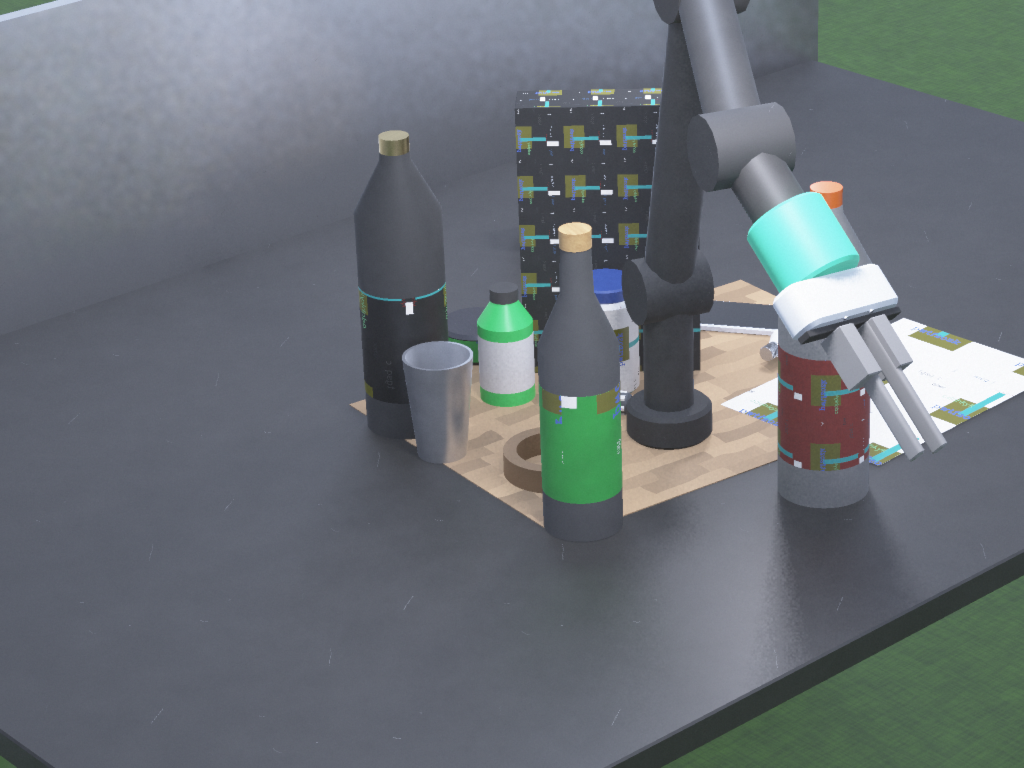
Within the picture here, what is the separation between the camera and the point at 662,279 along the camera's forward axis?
8.985ft

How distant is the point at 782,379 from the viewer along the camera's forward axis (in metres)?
2.656

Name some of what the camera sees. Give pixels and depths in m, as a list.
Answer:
- cup (439,398): 2.758 m

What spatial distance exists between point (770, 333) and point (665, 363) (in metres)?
0.296

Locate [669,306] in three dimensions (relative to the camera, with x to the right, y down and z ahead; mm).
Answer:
(154, -76, 2746)

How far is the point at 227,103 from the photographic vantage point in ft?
10.645

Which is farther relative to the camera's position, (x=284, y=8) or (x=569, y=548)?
(x=284, y=8)

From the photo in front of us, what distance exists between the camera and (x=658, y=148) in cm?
266.2

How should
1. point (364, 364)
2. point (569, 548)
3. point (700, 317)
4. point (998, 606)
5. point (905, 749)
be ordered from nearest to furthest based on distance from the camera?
1. point (569, 548)
2. point (364, 364)
3. point (700, 317)
4. point (905, 749)
5. point (998, 606)

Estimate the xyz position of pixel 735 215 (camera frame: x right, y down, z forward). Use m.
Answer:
(0.269, -0.203, 3.379)

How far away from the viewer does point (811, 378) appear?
8.621 feet

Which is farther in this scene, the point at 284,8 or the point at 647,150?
the point at 284,8

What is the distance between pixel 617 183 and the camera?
113.74 inches

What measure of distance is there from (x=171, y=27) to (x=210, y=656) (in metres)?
0.950

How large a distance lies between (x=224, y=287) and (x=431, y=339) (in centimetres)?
49.3

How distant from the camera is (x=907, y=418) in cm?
285.1

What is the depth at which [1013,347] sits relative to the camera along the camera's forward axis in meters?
3.002

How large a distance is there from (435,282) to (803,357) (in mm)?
396
